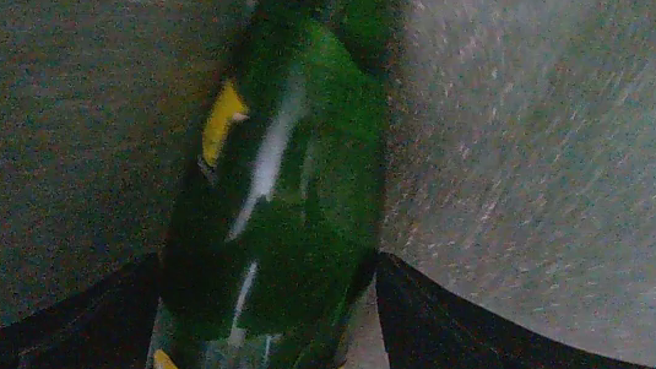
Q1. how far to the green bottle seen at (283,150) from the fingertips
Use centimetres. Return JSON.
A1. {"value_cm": 4.6}

